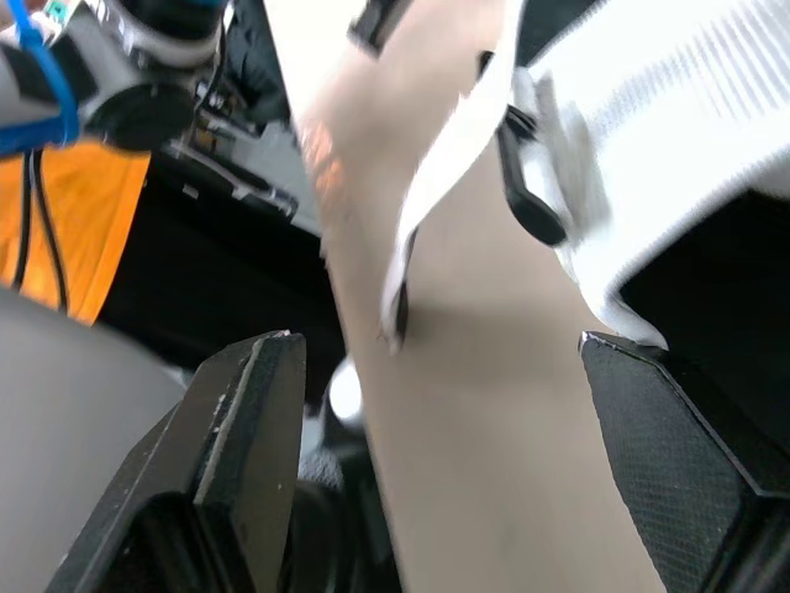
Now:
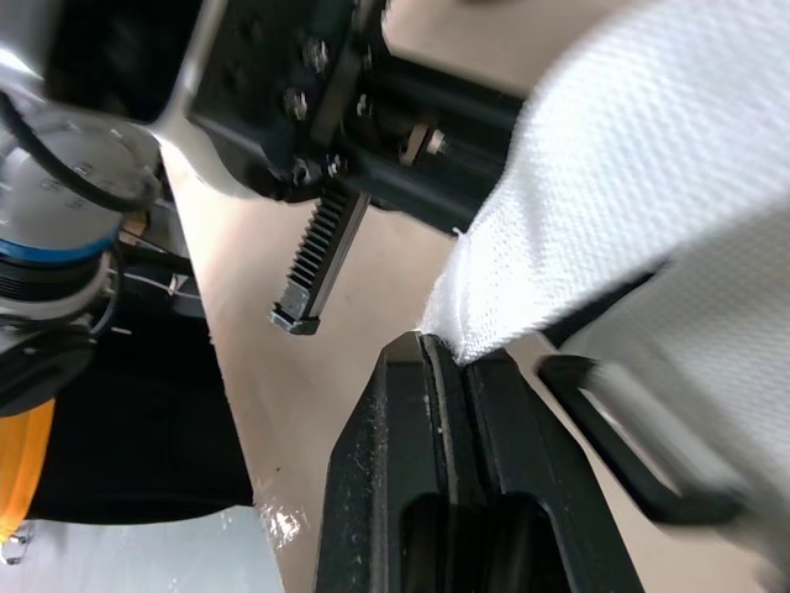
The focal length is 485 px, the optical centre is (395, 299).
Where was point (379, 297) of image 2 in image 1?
[461, 76]
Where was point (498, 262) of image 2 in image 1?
out of view
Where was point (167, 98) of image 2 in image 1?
out of view
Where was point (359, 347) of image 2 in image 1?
[435, 115]
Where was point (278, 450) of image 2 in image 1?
[345, 205]
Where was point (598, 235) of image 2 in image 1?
out of view
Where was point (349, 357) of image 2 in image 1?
[425, 124]
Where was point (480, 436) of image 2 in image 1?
on the gripper
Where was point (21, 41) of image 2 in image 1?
out of view
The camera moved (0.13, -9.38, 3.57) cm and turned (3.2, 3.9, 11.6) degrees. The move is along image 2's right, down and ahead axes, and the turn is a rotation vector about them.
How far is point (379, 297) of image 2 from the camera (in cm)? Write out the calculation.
Match in image 1: (461, 76)
Lens distortion: small
Without the rotation = (461, 76) rotated by (-3.2, -3.9, -11.6) degrees = (385, 104)
Shift in y = 104 - 297 = -193 px
Pixels from centre = 104 - 299 = -195 px
Depth = (focal length * move down - pixels from centre * move ahead) / shift = (485 * (-9.38) - (-195) * 3.57) / (-193) = (-4549.3 - (-696.15)) / (-193) = -3853.15 / (-193) = 20.0 cm
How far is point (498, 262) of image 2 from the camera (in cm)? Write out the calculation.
Match in image 1: out of view, so can't triangulate
Depth by eye: about 7.6 cm
